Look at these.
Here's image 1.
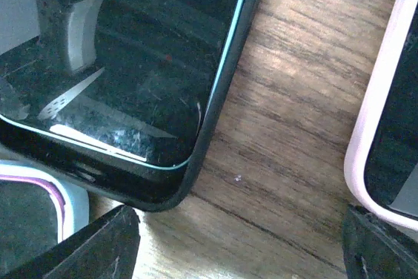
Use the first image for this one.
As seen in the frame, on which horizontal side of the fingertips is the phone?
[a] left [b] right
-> [b] right
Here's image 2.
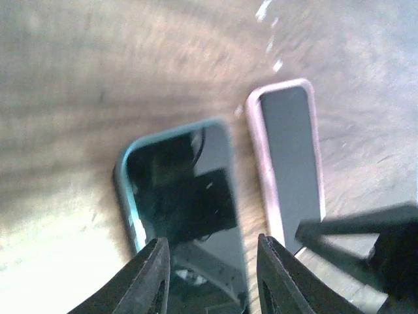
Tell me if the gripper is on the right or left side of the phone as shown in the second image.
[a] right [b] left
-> [b] left
